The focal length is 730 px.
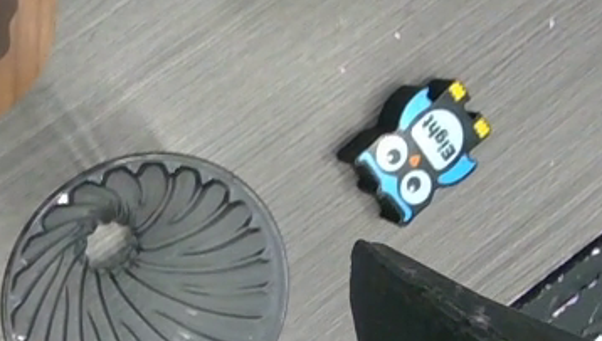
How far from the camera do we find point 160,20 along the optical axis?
1.090ft

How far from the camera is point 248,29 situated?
352mm

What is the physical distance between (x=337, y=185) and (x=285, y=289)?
107 mm

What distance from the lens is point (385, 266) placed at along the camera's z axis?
0.132m

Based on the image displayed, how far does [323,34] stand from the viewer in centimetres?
37.1

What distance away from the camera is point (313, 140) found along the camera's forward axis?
378mm

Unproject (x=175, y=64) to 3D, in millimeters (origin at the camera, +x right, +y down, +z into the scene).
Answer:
(-59, -50, 339)

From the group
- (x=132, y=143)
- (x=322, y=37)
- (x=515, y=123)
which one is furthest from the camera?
(x=515, y=123)

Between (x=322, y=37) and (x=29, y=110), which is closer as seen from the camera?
(x=29, y=110)

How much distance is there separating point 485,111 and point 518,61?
33 mm

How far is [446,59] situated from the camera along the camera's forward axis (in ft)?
1.326

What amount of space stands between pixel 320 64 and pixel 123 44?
0.101 metres

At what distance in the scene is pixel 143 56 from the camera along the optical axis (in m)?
0.332

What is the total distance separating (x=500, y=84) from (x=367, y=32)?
86mm

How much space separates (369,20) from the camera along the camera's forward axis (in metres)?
0.380

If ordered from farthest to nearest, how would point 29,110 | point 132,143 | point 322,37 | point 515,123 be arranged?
1. point 515,123
2. point 322,37
3. point 132,143
4. point 29,110

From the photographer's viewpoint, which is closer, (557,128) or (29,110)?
(29,110)

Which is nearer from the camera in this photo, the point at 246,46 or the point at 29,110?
the point at 29,110

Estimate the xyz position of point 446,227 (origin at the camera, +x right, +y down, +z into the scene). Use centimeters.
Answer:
(7.7, 3.1, 42.3)

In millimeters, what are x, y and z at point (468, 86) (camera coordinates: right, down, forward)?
(86, -45, 413)

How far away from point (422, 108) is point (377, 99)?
0.077 ft

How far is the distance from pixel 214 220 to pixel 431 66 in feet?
0.551

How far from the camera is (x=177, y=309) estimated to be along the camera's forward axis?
0.308 meters
